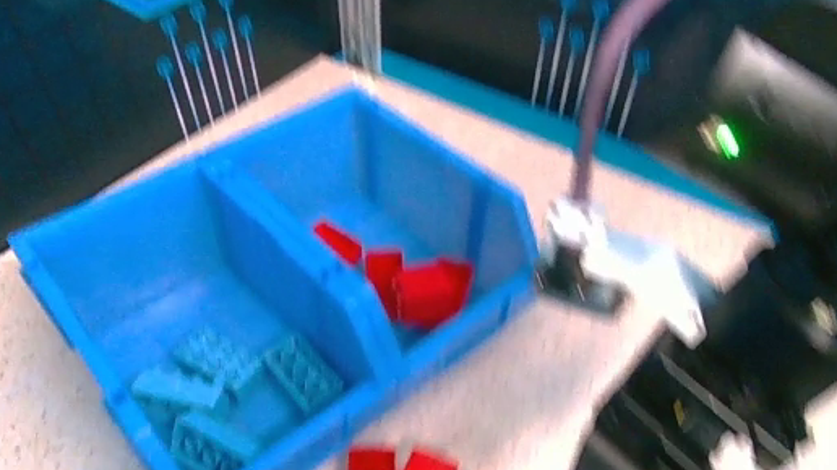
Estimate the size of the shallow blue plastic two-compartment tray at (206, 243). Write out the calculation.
Actual span ≈ 29.9 cm
Opposite edges: (104, 393), (468, 162)
Span in the image = √((468 - 104)² + (393 - 162)²) = 431 px
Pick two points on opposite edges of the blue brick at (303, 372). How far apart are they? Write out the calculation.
Actual span ≈ 3.6 cm
Opposite edges: (284, 389), (321, 358)
Span in the image = √((321 - 284)² + (389 - 358)²) = 48 px
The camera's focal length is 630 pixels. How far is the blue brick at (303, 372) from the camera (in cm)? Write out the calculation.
Depth = focal length · actual span / span in the image = 630 · 3.6 / 48 = 47.2 cm
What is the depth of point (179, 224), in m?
0.507
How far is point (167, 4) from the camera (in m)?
0.611
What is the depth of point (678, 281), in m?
0.261
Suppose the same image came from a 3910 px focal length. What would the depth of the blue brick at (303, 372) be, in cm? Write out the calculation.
Depth = focal length · actual span / span in the image = 3910 · 3.6 / 48 = 293.2 cm
